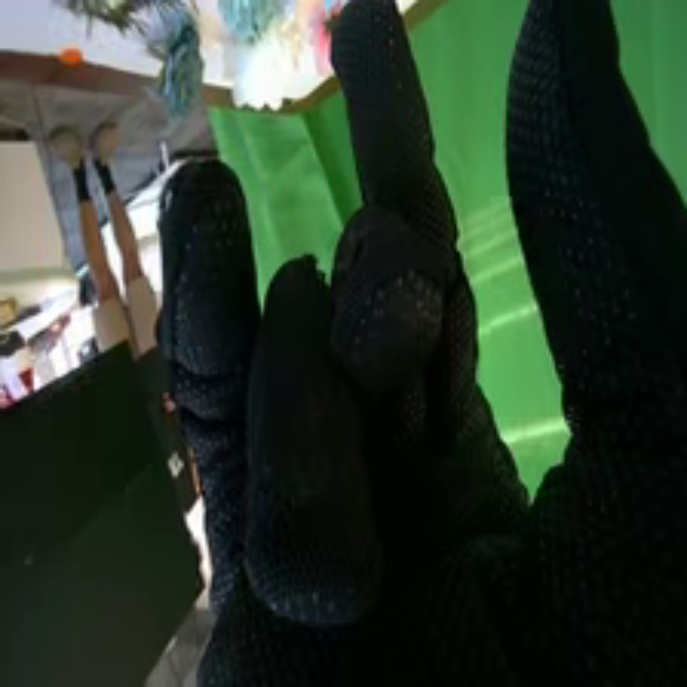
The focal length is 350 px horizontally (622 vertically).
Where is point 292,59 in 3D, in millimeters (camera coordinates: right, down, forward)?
(-45, -133, 291)

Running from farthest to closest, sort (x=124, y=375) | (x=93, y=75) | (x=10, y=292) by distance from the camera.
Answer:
(x=124, y=375) > (x=10, y=292) > (x=93, y=75)

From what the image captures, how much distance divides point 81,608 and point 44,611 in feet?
0.178

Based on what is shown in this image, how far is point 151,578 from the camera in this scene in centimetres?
72.2

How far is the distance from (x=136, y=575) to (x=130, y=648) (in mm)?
76

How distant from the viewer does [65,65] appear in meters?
0.236

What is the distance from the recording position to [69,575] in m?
0.602

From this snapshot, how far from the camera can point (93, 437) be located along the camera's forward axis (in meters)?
0.665

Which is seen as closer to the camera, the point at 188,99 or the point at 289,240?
the point at 188,99

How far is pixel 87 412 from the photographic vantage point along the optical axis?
663mm

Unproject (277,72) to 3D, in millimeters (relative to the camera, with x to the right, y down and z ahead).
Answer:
(-55, -121, 277)

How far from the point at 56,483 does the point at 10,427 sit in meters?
0.083

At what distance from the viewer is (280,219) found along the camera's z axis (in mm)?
914

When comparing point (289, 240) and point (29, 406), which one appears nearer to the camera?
point (29, 406)

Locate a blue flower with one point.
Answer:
(179, 65)

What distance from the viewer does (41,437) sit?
593 mm

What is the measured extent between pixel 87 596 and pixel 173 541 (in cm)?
17.1

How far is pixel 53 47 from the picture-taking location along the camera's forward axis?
0.220m
